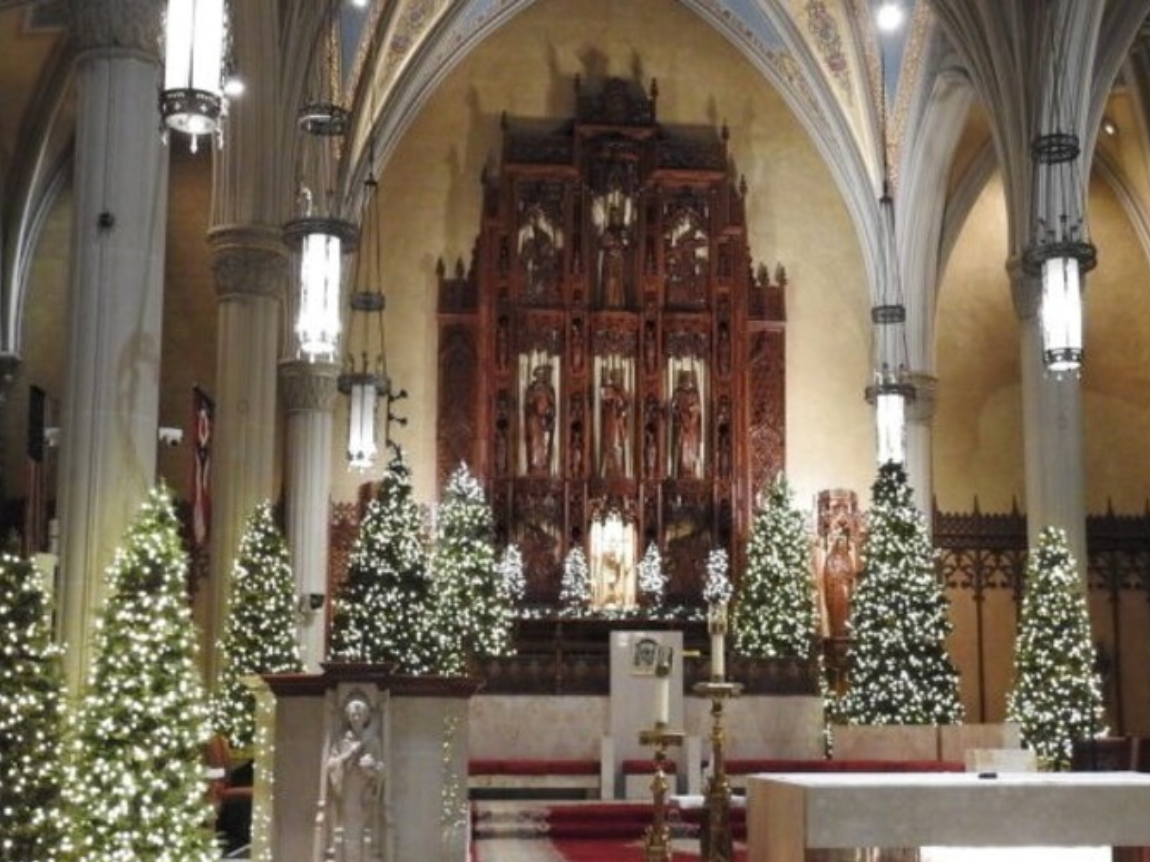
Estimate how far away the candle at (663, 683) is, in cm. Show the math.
Opposite edges: (663, 649), (663, 727)
Actual span ≈ 30.7 cm
Span in the image = 727 - 649 = 78 px
Focal length ≈ 1490 px
Distance from the camera = focal length · actual span / span in the image = 1490 · 30.7 / 78 = 586.4 cm
